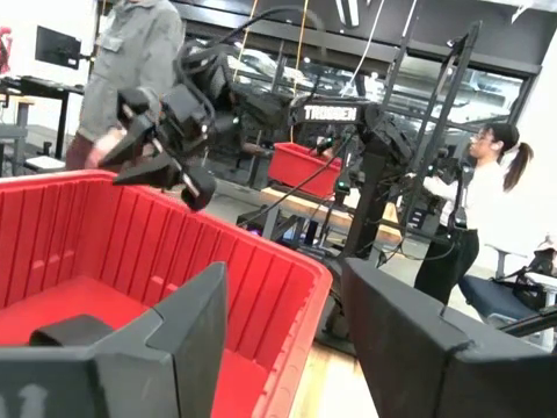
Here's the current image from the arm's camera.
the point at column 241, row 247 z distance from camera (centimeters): 59
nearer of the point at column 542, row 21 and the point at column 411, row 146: point at column 411, row 146
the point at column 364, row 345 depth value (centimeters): 9
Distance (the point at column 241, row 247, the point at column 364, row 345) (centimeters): 51
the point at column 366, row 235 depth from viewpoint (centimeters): 71
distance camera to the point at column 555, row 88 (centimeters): 405
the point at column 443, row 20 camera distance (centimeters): 432
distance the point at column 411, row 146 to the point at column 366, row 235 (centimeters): 18
